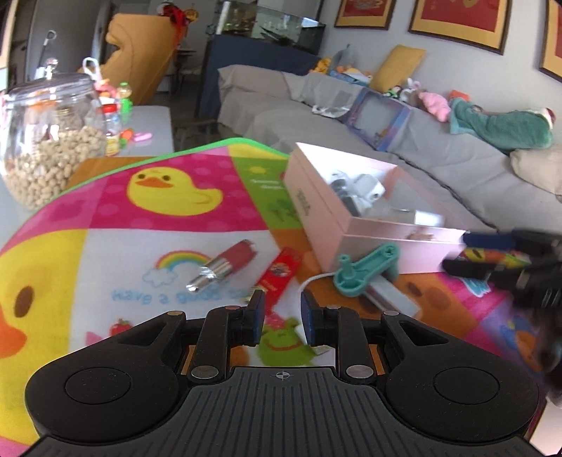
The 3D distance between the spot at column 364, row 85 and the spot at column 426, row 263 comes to 60.9in.
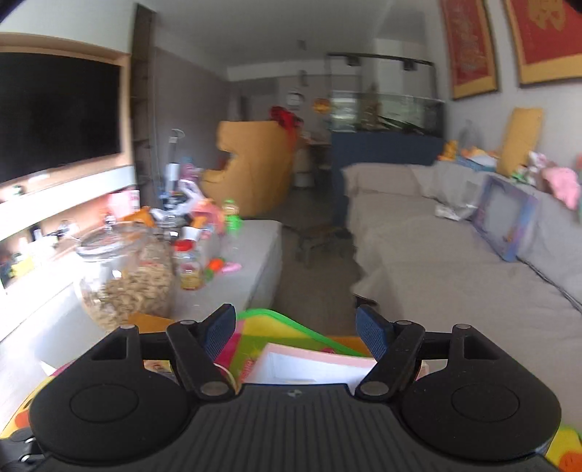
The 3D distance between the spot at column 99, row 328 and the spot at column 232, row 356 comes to 19.2in.
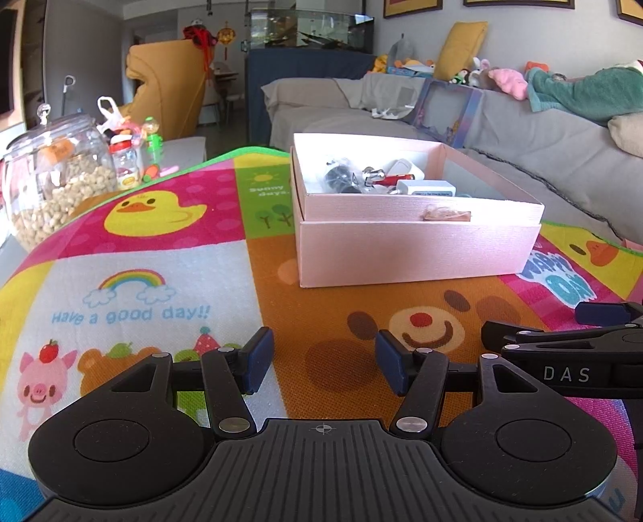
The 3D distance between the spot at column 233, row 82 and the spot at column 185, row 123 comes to 84.6in.
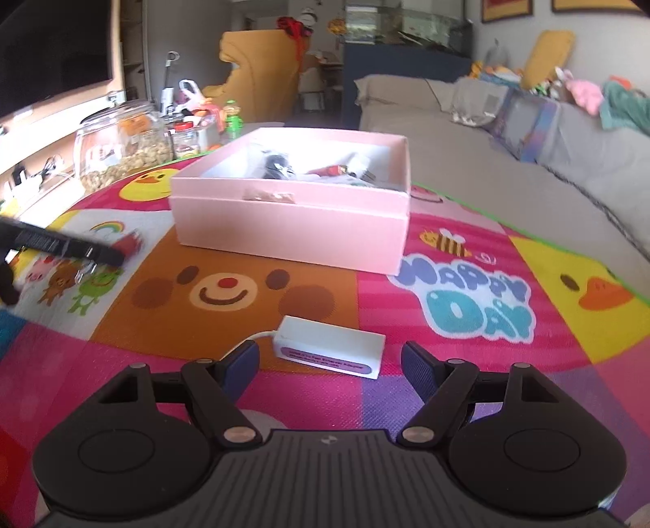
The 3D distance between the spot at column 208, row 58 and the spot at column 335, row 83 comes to 69.7in.
